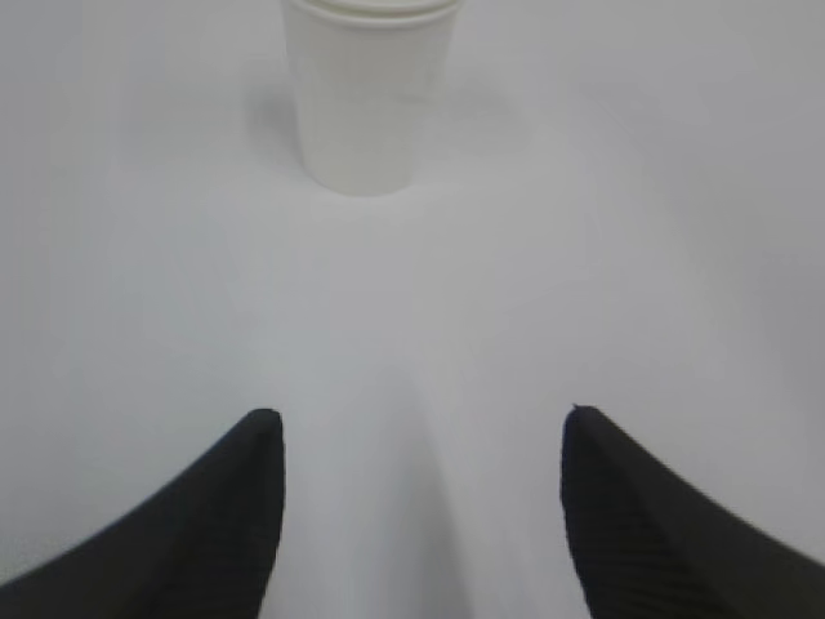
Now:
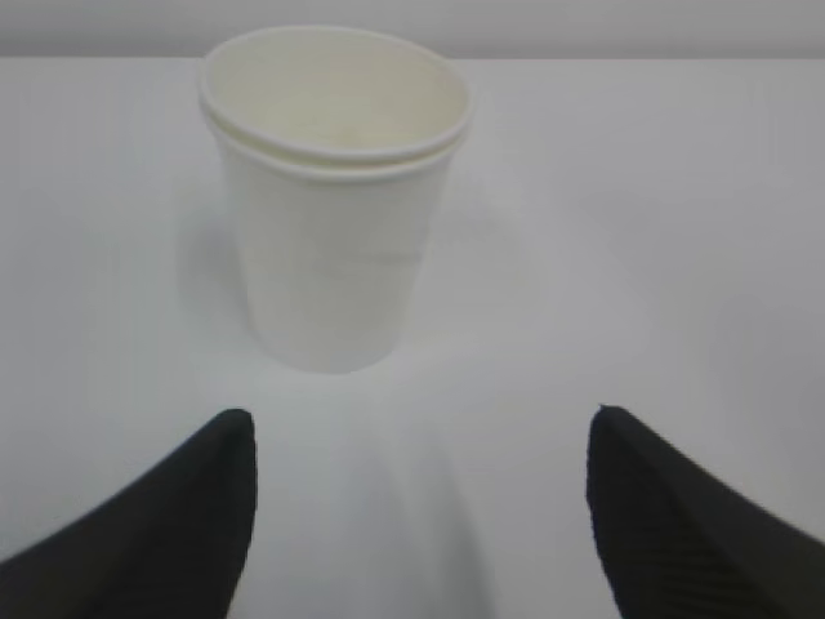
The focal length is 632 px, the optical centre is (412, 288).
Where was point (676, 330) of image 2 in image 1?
[641, 179]
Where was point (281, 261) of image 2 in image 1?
[328, 96]
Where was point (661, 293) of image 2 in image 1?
[635, 153]
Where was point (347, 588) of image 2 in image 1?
[373, 319]
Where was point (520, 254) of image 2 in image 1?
[520, 122]
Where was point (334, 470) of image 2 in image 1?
[365, 254]
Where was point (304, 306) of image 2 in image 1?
[345, 136]
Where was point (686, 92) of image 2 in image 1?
out of view
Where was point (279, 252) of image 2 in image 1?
[326, 88]
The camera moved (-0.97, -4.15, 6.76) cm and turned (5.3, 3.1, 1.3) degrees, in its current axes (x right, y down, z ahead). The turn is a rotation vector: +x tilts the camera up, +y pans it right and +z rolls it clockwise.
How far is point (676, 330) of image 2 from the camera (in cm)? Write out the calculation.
In image 1: (641, 179)
Lens distortion: small
Corrected for the turn = (641, 179) rotated by (-5.3, -3.1, -1.3) degrees = (599, 235)
Disparity in y = 235 - 330 = -95 px
Pixels from centre = 235 - 288 = -53 px
Depth = (focal length × move down - pixels from centre × move ahead) / disparity = (632 × (-4.15) - (-53) × 6.76) / (-95) = (-2622.8 - (-358.28)) / (-95) = -2264.52 / (-95) = 23.8 cm
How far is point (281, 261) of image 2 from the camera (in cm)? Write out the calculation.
In image 1: (328, 96)
Lens distortion: small
Corrected for the turn = (328, 96) rotated by (-5.3, -3.1, -1.3) degrees = (292, 159)
Disparity in y = 159 - 261 = -102 px
Pixels from centre = 159 - 288 = -129 px
Depth = (focal length × move down - pixels from centre × move ahead) / disparity = (632 × (-4.15) - (-129) × 6.76) / (-102) = (-2622.8 - (-872.04)) / (-102) = -1750.76 / (-102) = 17.2 cm
